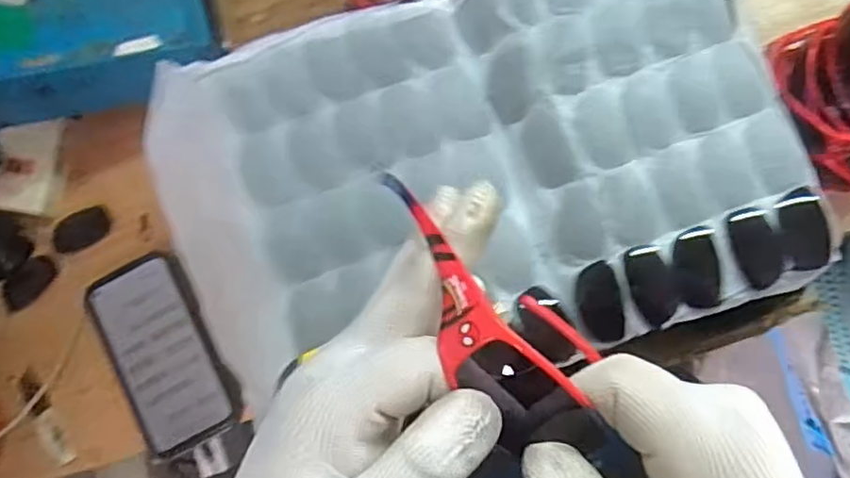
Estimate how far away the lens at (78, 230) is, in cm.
55.9
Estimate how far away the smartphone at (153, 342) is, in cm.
54.1
